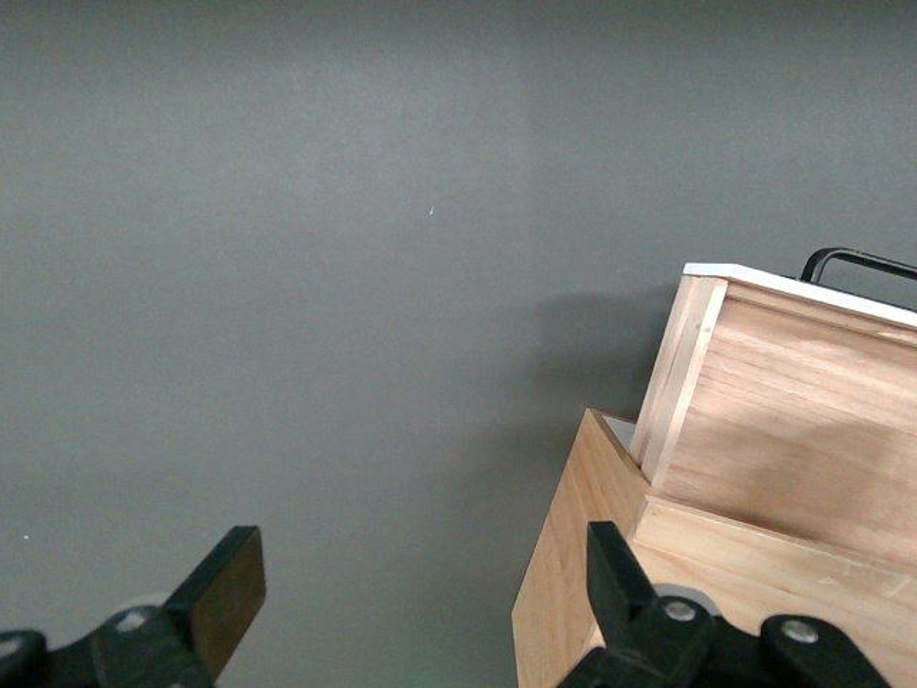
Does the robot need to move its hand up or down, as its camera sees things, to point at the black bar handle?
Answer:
up
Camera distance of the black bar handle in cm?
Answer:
39.9
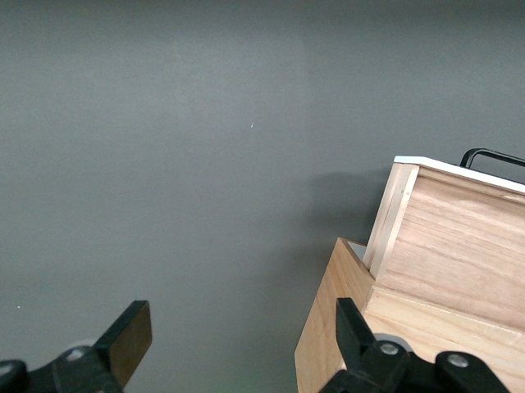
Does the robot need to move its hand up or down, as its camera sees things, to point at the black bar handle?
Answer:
up
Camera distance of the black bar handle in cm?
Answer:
40.6
